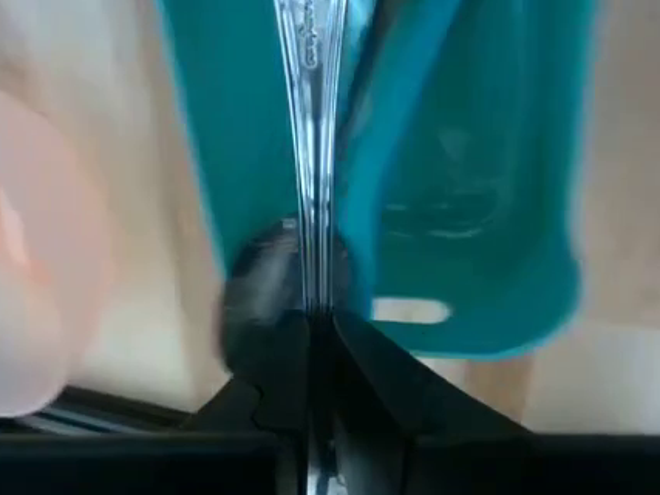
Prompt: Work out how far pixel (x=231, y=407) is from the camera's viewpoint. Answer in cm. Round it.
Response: Around 6 centimetres

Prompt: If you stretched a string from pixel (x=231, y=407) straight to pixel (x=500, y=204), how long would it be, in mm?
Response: Around 145 millimetres

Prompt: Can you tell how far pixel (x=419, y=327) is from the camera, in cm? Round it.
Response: Around 16 centimetres

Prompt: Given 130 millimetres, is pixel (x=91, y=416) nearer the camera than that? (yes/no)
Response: No

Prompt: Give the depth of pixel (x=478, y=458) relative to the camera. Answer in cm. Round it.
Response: Around 4 centimetres

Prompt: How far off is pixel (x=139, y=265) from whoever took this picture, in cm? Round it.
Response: Around 25 centimetres

